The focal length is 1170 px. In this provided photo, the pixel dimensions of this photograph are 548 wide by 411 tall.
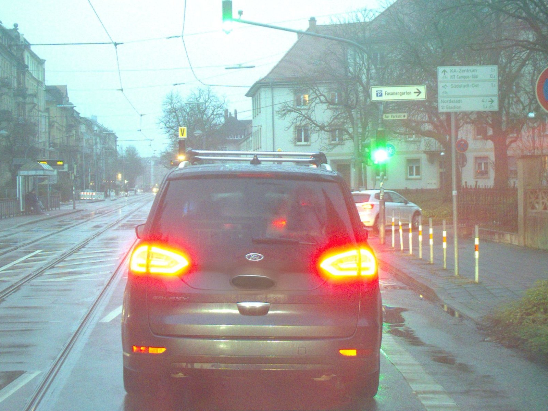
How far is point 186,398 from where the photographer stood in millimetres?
7533

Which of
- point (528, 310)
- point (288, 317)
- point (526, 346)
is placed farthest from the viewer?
point (528, 310)

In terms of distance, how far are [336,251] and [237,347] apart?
0.89 meters

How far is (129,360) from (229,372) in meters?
0.65

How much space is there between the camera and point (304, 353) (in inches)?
297

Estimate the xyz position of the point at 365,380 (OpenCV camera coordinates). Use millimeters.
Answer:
(589, 1119, 7564)

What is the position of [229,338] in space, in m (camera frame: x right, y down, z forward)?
(-0.28, 0.84, 7.48)

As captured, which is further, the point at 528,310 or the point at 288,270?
the point at 528,310

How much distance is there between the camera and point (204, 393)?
7500 millimetres

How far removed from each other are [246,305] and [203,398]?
646mm

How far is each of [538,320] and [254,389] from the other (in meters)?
5.61

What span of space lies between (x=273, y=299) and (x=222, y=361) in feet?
1.69

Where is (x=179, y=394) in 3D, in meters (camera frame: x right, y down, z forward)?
(-0.60, 1.20, 7.50)

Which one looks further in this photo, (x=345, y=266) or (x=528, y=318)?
(x=528, y=318)

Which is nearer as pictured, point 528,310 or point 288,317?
point 288,317

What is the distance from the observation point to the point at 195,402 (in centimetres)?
752

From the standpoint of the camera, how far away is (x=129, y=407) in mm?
7532

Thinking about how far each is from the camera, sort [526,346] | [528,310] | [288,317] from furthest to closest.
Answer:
1. [528,310]
2. [526,346]
3. [288,317]

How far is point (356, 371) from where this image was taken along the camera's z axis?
7586 millimetres

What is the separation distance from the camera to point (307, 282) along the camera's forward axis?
755 centimetres

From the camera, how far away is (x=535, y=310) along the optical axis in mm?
12343

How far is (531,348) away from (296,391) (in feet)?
16.5

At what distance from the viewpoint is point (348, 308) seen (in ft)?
24.8
